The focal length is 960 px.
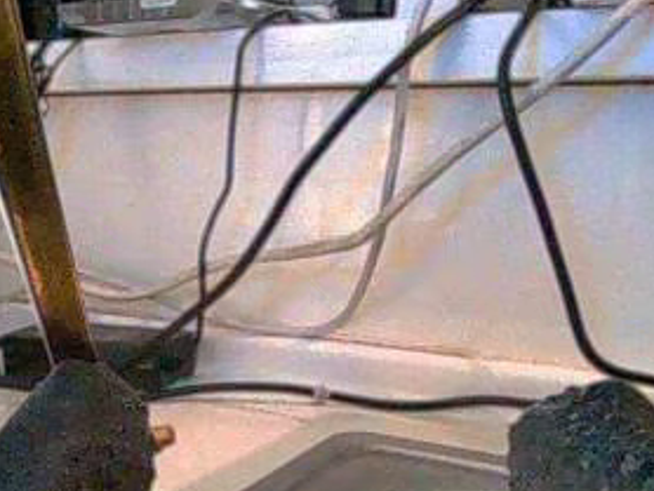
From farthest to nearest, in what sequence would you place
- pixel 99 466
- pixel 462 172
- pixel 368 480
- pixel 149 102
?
pixel 149 102
pixel 462 172
pixel 368 480
pixel 99 466

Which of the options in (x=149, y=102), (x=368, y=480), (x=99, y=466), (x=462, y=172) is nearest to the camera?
(x=99, y=466)

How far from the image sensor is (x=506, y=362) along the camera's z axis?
575 mm

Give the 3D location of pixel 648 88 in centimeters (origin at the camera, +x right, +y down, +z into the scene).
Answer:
(17.2, -8.3, 52.4)

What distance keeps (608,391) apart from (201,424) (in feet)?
1.611

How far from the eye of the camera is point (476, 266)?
0.578 m

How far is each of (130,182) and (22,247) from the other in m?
0.604

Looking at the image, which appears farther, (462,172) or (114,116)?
(114,116)

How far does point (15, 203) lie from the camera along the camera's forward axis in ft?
0.306

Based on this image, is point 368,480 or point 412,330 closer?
point 368,480

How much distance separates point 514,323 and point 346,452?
132 mm

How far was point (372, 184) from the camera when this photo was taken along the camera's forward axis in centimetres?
58.8

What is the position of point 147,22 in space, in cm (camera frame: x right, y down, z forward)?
(-11.4, -13.9, 60.5)

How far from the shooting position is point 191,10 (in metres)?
0.589

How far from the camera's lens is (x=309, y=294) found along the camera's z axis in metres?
0.632

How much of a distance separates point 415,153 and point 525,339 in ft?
0.426

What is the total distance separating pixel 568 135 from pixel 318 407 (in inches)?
8.80

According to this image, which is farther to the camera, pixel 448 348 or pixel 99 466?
pixel 448 348

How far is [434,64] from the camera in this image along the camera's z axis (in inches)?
21.84

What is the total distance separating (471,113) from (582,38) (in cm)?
7.8

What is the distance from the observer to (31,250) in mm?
98

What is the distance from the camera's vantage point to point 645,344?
537 millimetres

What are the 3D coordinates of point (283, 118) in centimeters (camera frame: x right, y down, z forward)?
(-2.8, -8.1, 62.2)
